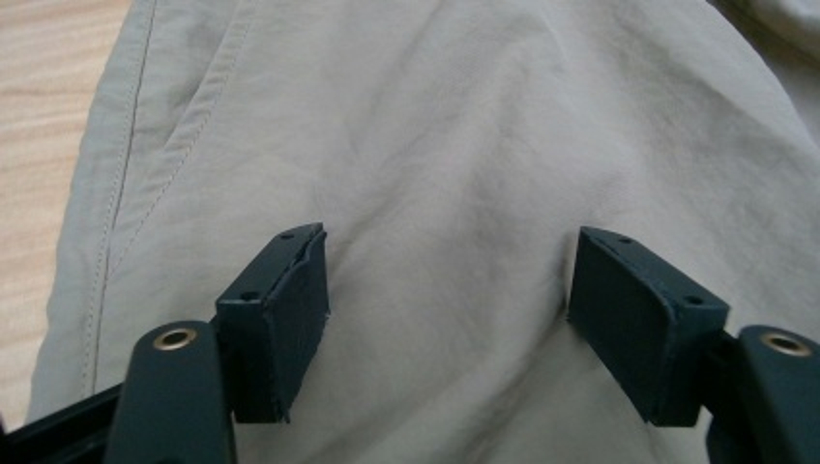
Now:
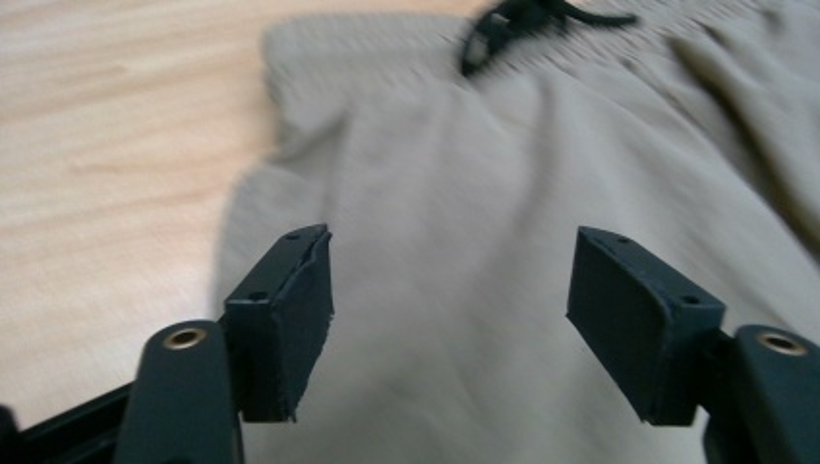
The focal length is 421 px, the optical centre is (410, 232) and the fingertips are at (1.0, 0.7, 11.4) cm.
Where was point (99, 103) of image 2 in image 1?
[30, 24]
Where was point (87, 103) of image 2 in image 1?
[16, 24]
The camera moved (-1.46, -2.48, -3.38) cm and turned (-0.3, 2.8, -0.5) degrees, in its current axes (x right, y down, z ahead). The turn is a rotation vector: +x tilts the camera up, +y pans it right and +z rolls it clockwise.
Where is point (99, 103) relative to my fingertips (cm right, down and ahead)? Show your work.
Same point in image 1: (30, 24)
Lens distortion: small
Without the rotation = (30, 24) rotated by (0.3, -2.8, 0.5) degrees = (-8, 8)
Parallax in x = -8 - 99 = -107 px
Pixels from centre = -8 - 410 = -418 px
Depth = (focal length * move right - pixels from centre * move ahead) / parallax = (421 * (-1.46) - (-418) * (-3.38)) / (-107) = (-614.66 - 1412.84) / (-107) = -2027.5 / (-107) = 18.9 cm
Right of the camera ≈ -14.1 cm
Down from the camera ≈ -5.9 cm
Offset = (right, down, depth) - fingertips = (-14.1, -5.9, 18.9) - (1.0, 0.7, 11.4) = (-15.1, -6.6, 7.5) cm
Between the fingers? no
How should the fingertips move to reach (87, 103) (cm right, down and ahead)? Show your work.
Same point in image 1: (16, 24)
Lens distortion: small
Without the rotation = (16, 24) rotated by (0.3, -2.8, 0.5) degrees = (-24, 7)
Parallax in x = -24 - 87 = -111 px
Pixels from centre = -24 - 410 = -434 px
Depth = (focal length * move right - pixels from centre * move ahead) / parallax = (421 * (-1.46) - (-434) * (-3.38)) / (-111) = (-614.66 - 1466.92) / (-111) = -2081.58 / (-111) = 18.8 cm
Right of the camera ≈ -14.6 cm
Down from the camera ≈ -5.8 cm
Offset = (right, down, depth) - fingertips = (-14.6, -5.8, 18.8) - (1.0, 0.7, 11.4) = (-15.6, -6.5, 7.4) cm
Between the fingers? no
